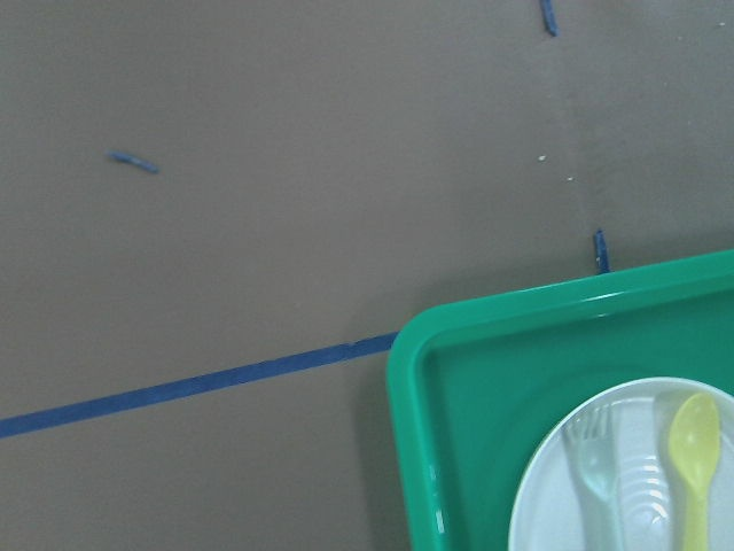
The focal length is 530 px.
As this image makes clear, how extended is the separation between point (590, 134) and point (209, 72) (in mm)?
259

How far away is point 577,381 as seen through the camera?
324 millimetres

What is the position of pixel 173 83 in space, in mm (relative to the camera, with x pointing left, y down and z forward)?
(124, -125, 342)

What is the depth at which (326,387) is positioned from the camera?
13.07 inches

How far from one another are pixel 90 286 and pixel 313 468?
6.93 inches

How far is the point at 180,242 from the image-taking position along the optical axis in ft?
1.09

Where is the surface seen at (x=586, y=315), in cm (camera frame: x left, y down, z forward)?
(-13.5, 2.3, 32.6)

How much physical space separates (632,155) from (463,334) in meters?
0.18

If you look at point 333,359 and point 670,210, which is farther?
point 670,210

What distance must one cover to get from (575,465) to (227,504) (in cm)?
20.6

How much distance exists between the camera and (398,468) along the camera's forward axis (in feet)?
1.08

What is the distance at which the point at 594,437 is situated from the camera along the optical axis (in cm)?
30.7

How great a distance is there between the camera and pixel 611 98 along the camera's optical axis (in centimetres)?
37.1

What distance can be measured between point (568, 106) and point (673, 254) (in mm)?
123

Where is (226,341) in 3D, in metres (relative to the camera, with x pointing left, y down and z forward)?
(0.087, 0.039, 0.328)

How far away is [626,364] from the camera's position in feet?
1.08

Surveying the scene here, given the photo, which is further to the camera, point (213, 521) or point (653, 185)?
point (653, 185)

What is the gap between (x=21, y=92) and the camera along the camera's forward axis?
33.2 centimetres

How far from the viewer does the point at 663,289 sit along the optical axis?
32.2 centimetres

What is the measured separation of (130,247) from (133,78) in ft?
0.36
